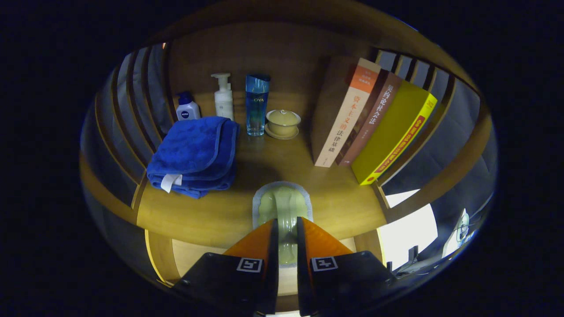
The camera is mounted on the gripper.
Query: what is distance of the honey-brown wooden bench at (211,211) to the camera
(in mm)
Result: 204 mm or so.
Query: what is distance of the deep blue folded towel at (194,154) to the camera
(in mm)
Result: 201 mm or so.
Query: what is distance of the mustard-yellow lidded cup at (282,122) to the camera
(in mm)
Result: 303 mm or so.
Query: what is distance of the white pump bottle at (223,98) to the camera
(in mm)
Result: 269 mm or so.
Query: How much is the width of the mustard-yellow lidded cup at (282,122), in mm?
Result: About 70 mm, judging by the image.
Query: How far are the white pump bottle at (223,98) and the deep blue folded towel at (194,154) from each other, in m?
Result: roughly 0.167 m
